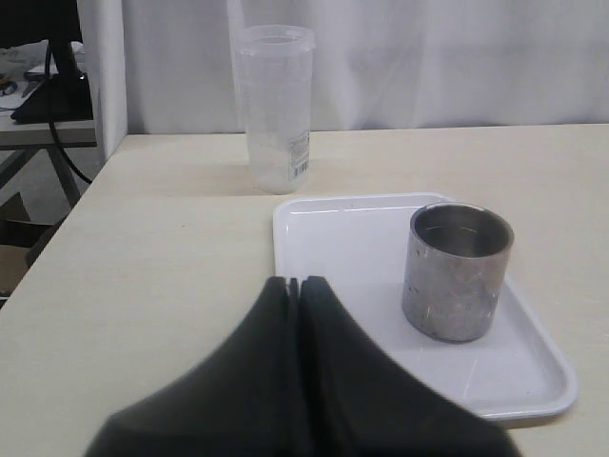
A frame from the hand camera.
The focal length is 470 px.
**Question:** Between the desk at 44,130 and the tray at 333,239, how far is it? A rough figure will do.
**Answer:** 517 millimeters

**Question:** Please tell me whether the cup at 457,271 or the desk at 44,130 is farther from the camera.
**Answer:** The desk

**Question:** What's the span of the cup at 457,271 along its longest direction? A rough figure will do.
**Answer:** 103 millimeters

